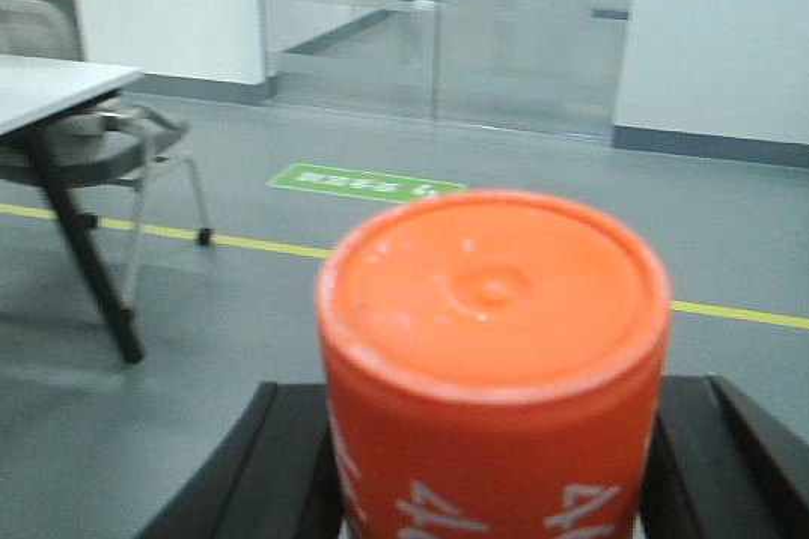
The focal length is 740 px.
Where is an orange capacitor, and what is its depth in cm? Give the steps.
Pixel: (496, 344)
Opposite edges: (327, 401), (657, 401)
Size in the image = 657 − 327 = 330 px
Actual size ≈ 3.8 cm
Depth = focal length × actual size / size in the image = 740 × 3.8 / 330 = 8.5 cm
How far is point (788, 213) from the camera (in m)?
2.906
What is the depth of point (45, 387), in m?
1.740
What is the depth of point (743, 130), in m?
3.372
